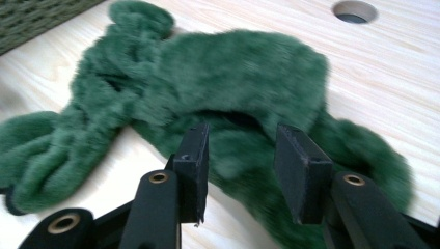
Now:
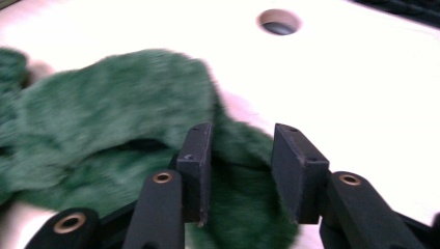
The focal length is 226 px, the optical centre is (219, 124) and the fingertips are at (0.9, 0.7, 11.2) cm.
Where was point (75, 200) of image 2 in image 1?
[171, 145]
